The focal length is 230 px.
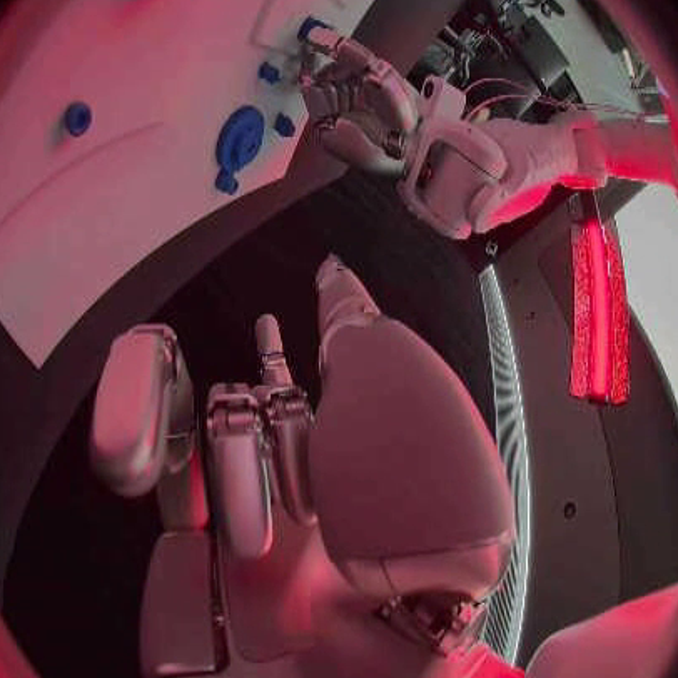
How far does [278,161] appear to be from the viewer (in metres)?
0.303

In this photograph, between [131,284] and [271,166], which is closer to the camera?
[131,284]

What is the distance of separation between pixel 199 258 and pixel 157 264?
0.086 metres

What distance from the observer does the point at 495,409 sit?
146.5cm

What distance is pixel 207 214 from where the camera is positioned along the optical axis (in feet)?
0.809

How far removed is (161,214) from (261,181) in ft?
0.576

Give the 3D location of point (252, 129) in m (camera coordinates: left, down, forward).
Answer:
(0.084, -0.171, 0.183)

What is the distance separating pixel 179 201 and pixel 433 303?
5.288 ft

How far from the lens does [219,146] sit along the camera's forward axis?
0.173 metres

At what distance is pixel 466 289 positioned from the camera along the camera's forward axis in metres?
2.099

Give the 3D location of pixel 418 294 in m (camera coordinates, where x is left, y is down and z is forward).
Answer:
(-0.532, -0.243, 1.464)

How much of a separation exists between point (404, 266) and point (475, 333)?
87.0 cm

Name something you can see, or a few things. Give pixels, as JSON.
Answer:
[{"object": "board", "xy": [102, 212]}]

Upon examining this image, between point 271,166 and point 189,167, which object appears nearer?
point 189,167

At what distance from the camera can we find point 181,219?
19.4 cm

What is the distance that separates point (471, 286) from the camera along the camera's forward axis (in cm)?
225.4

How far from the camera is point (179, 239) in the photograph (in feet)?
0.724
